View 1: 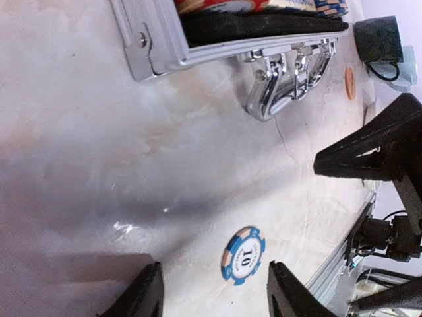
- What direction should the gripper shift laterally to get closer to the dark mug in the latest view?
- right
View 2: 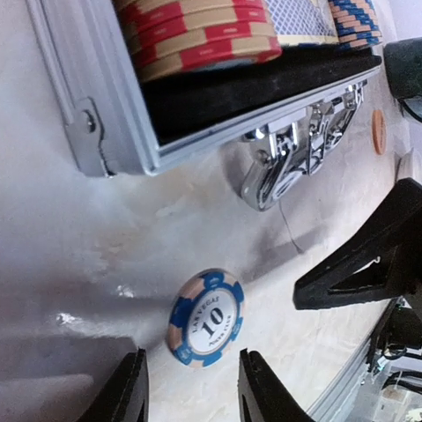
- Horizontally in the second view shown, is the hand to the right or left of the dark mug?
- left
